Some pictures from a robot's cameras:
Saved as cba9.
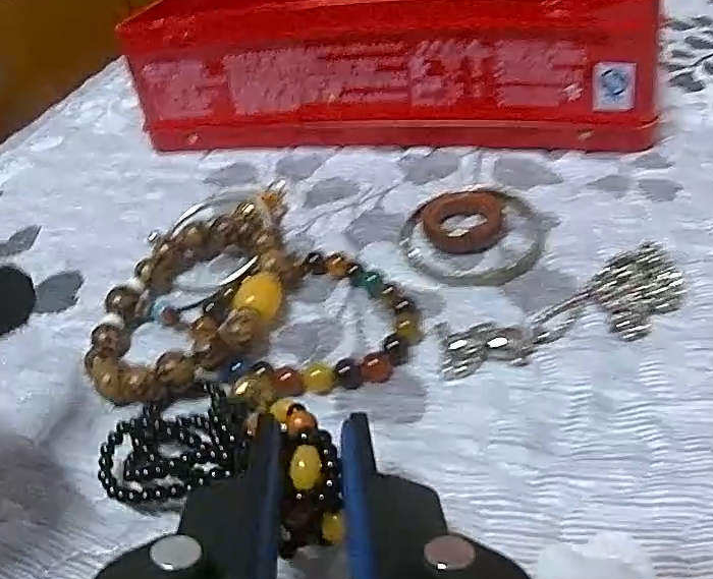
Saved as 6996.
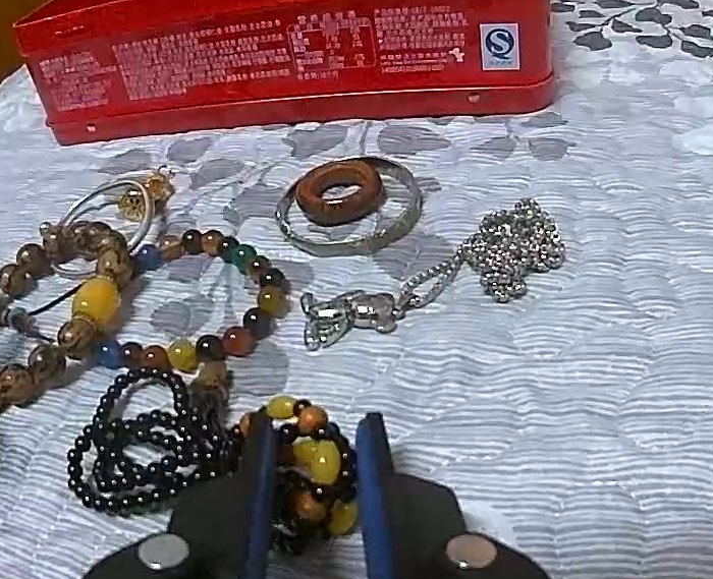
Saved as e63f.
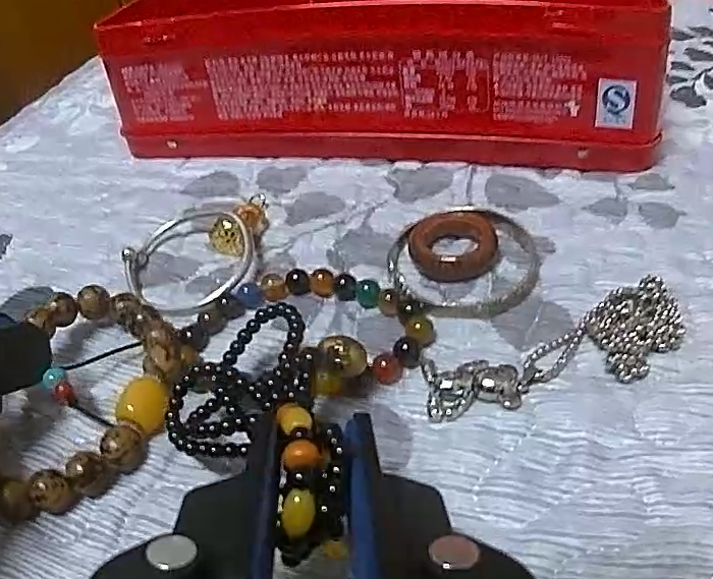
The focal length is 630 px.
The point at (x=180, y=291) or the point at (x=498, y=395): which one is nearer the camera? point at (x=498, y=395)
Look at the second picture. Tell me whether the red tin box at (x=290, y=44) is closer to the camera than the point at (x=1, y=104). Yes.
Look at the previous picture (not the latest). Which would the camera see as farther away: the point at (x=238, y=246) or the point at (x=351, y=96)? point at (x=351, y=96)
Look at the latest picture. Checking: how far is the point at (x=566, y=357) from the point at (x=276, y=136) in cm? 15.6
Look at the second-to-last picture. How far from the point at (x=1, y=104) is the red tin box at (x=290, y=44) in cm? 24.8
